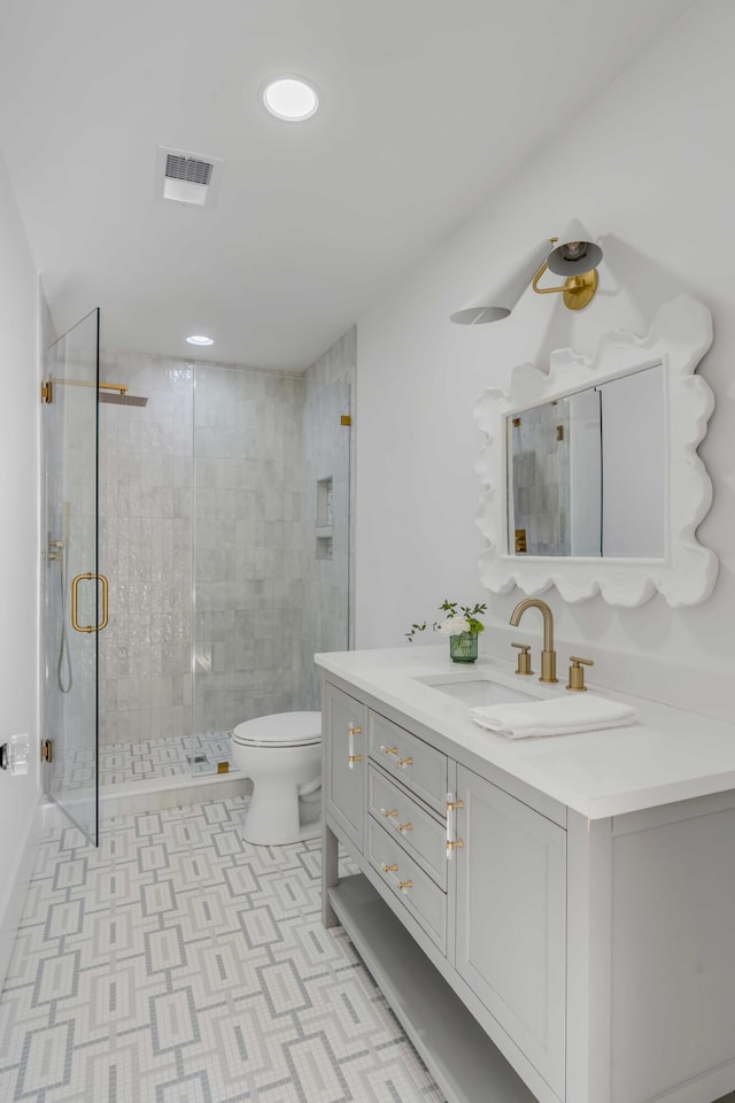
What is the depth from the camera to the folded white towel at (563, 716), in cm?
119.9
